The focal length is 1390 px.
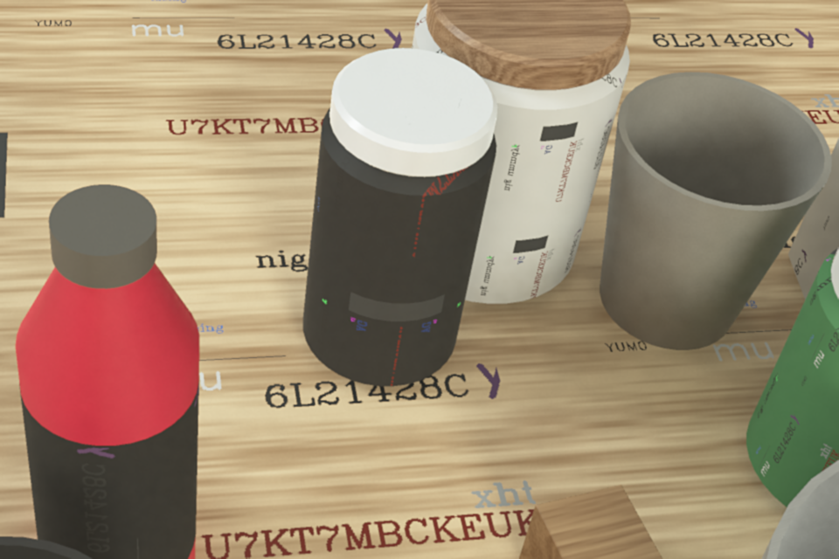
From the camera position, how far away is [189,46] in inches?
29.00

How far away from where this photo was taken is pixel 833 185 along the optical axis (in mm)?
630

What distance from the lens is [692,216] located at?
0.55 m

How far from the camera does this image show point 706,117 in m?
0.62

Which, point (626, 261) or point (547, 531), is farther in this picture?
point (626, 261)

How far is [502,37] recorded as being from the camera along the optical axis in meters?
0.54

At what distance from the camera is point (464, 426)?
0.58 meters

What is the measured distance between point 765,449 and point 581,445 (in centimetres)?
7.4

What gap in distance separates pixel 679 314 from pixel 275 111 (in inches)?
9.30

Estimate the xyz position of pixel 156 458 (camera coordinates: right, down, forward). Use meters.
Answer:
(-0.083, 0.056, 0.436)

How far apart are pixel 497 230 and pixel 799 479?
15.9cm

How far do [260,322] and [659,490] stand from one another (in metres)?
0.18

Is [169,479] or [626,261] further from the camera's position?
[626,261]

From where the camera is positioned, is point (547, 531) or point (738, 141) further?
point (738, 141)

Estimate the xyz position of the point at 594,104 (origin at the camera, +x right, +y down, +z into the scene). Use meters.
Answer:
(0.070, -0.070, 0.554)

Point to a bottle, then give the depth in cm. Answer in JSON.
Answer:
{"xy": [110, 386], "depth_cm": 40.8}

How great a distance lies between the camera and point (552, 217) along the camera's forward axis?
23.28 inches

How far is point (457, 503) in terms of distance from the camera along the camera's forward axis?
0.55m
